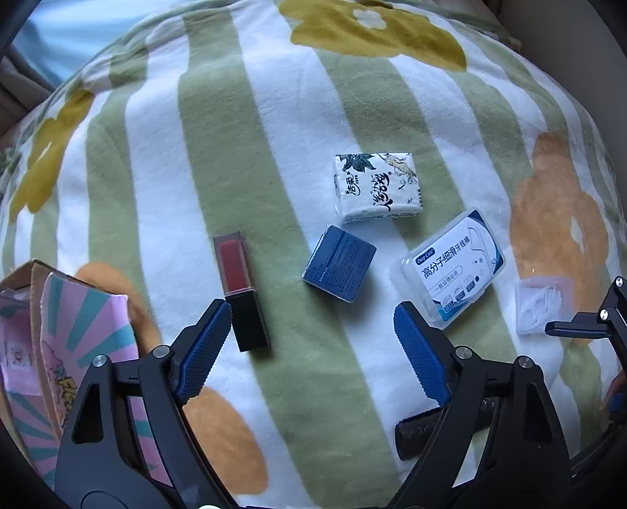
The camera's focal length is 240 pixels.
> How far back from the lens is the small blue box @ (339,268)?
0.150 m
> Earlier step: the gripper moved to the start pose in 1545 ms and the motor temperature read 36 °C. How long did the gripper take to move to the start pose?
1545 ms
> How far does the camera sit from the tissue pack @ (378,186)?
0.162 m
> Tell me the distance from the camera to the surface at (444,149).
0.185 m
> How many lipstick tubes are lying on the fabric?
There is one lipstick tube.
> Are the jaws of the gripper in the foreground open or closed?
The jaws are open, with a wide gap between them.
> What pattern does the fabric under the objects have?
It has green and white stripes with large yellow and orange flowers.
